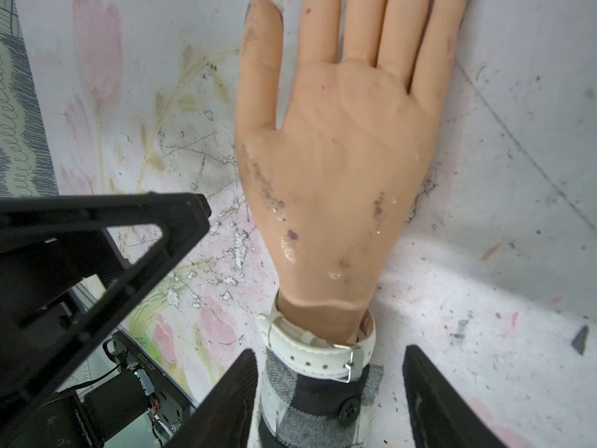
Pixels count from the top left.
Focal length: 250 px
<question>Which way — right or left — should the gripper move to line up with the buckle?</question>
<answer>Right</answer>
<question>To move toward the buckle, should the gripper go up or down in the image?</question>
<answer>Down</answer>
